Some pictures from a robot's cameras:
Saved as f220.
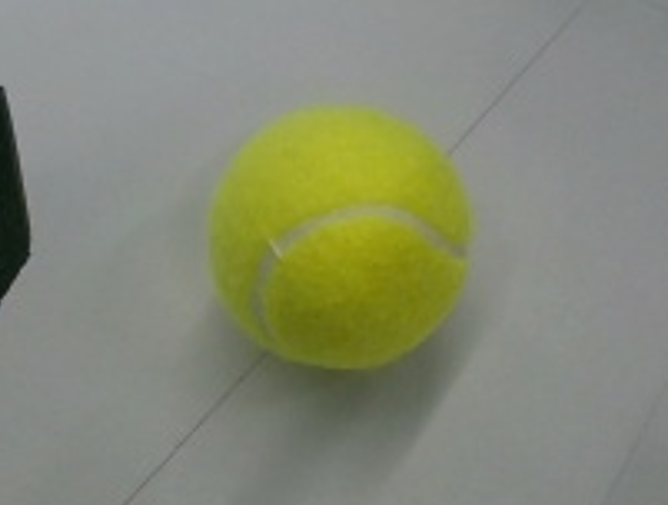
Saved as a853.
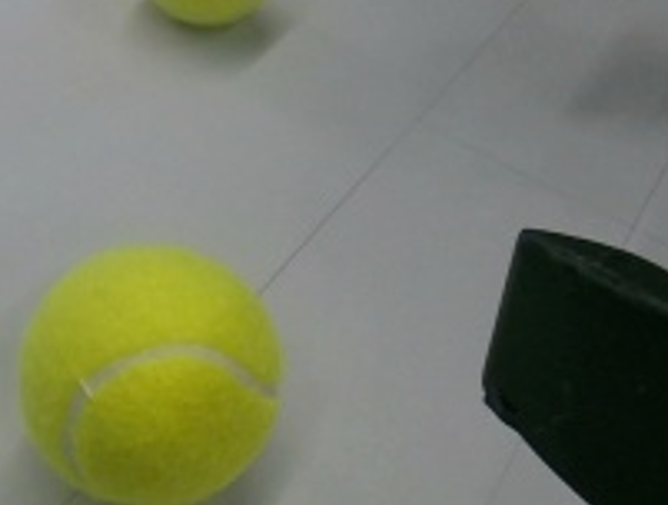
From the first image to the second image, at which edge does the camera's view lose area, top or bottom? bottom
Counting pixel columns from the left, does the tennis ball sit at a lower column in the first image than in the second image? no
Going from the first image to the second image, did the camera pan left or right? right
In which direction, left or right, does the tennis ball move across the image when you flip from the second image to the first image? right
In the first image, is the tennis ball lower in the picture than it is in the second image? no
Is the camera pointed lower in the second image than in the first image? no
